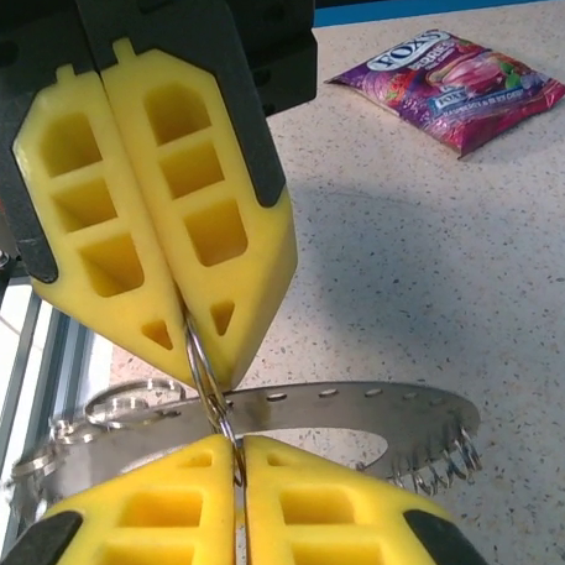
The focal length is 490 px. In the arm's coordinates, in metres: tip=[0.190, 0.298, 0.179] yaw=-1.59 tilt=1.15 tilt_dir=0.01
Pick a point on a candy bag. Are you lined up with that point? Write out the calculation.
Candy bag: at (451, 87)
Where the gripper would land if lowered straight down: below the picture
Gap right in the picture ≈ 0.176 m
Gap up in the picture ≈ 0.357 m
Picture right, in the arm's axes = (cos(yaw), sin(yaw)) = (cos(-1.59), sin(-1.59)) = (-0.019, -1.000)
Picture up, in the arm's axes = (-sin(yaw), cos(yaw)) = (1.000, -0.019)
Move = gap right * picture right + gap up * picture up = 0.176 * (-0.019, -1.000) + 0.357 * (1.000, -0.019) = (0.354, -0.183) m
New position = tip + move = (0.190, 0.298) + (0.354, -0.183) = (0.544, 0.115) m
Distance to move = sqrt(0.354^2 + (-0.183)^2) = 0.399 m
Lined up (within 0.02 m)? 0.399 >= 0.02, so no
